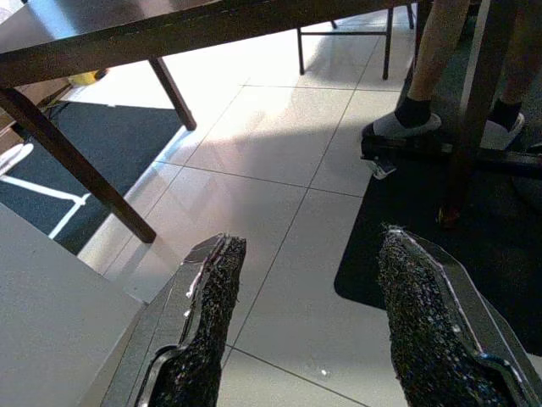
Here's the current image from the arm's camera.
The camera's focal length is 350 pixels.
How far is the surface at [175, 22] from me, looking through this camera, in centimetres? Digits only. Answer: 55
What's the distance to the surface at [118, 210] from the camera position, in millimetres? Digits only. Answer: 991
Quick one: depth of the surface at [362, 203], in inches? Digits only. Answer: 40
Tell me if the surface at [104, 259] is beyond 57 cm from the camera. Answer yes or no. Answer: Yes.
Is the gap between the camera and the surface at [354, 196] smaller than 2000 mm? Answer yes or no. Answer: Yes.
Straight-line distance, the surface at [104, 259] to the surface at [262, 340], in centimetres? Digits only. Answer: 61
